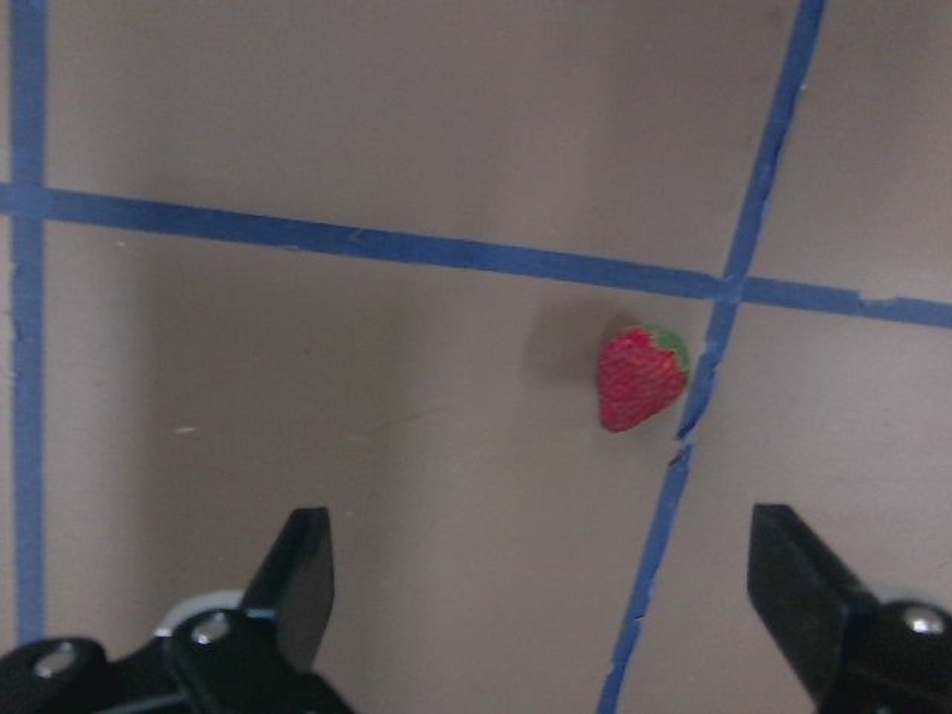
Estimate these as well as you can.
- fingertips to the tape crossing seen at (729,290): Right by 0.08 m; up by 0.04 m; forward by 0.11 m.
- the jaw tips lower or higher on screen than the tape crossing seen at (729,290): Lower.
